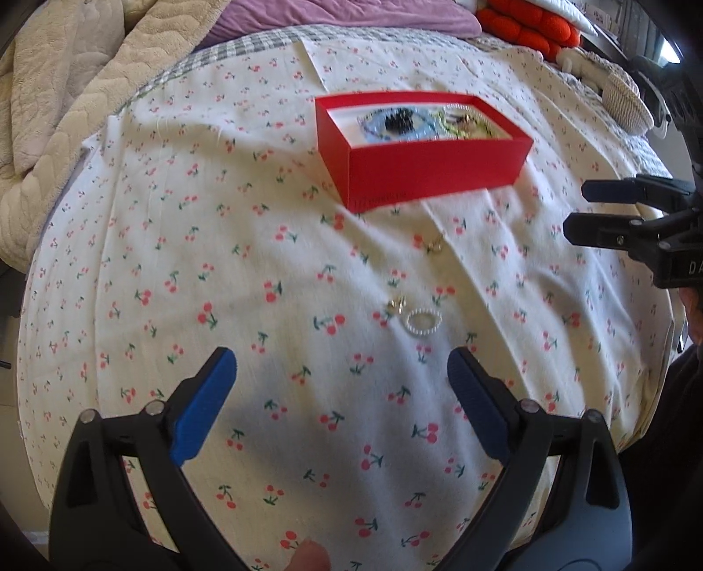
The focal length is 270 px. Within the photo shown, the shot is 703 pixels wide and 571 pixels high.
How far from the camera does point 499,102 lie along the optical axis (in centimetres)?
29.7

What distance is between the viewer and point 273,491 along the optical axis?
0.366ft

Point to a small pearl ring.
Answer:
(422, 321)

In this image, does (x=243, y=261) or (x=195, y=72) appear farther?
(x=195, y=72)

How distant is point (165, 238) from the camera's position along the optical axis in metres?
0.186

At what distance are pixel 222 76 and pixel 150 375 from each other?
37.6 centimetres

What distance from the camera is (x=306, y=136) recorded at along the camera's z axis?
0.243 metres

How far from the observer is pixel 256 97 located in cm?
27.2

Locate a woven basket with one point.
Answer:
[623,101]

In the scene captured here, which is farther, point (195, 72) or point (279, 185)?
point (195, 72)

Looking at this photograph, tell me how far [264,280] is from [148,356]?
101 mm

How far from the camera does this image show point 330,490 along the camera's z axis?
0.368 feet

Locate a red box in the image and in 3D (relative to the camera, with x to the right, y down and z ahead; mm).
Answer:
(433, 169), at (68, -78, 178)

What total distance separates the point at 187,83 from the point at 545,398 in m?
0.530

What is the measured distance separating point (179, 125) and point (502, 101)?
0.452 meters

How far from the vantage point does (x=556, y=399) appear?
127 mm

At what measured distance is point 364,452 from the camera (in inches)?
4.84

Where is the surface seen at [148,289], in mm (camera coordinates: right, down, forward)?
(-145, 10, 167)

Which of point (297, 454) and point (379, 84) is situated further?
point (379, 84)

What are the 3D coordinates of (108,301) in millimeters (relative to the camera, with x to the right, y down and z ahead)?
(-195, 21, 165)

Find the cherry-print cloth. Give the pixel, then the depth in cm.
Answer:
(219,263), 17.4 cm
